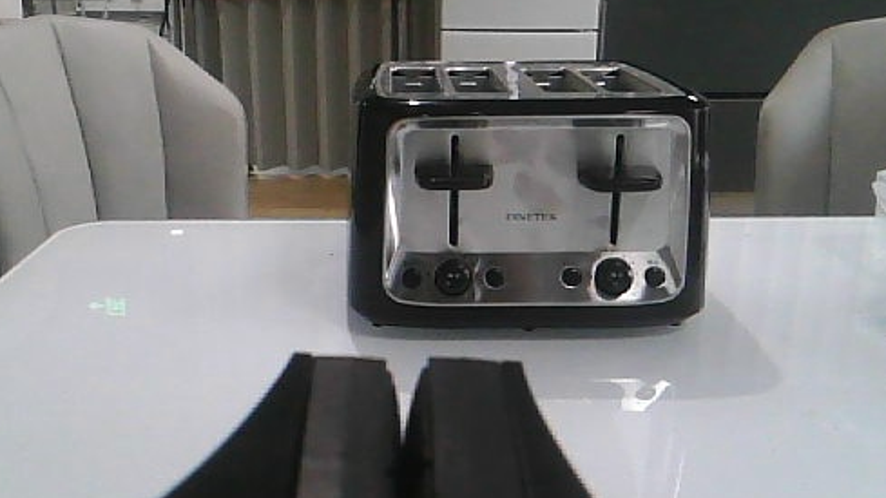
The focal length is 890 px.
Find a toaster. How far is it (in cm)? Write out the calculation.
Position in the image: (533, 192)
Endpoints: (352, 194), (707, 194)
Size in the image = 707 − 352 = 355 px
Real size ≈ 25.2 cm
Distance = focal length × real size ÷ size in the image = 890 × 25.2 ÷ 355 = 63.2 cm
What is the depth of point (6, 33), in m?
1.488
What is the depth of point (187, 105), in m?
1.667
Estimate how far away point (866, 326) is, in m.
0.675
